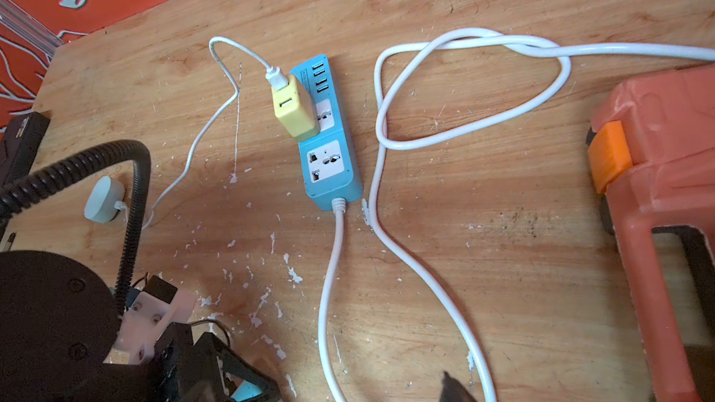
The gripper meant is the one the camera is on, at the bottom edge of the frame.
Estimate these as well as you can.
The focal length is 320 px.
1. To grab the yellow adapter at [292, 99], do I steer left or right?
left
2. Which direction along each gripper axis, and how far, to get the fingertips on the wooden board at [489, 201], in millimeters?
right by 132 millimeters, down by 22 millimeters, forward by 183 millimeters
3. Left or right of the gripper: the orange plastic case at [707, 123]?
right
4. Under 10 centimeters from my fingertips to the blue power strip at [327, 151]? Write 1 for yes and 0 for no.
0
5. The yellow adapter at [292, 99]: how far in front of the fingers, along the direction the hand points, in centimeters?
23.6 centimeters
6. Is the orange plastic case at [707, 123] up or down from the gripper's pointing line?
up
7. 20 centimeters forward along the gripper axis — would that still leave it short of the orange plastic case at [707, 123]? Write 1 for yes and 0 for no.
0
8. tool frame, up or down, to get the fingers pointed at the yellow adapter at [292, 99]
up
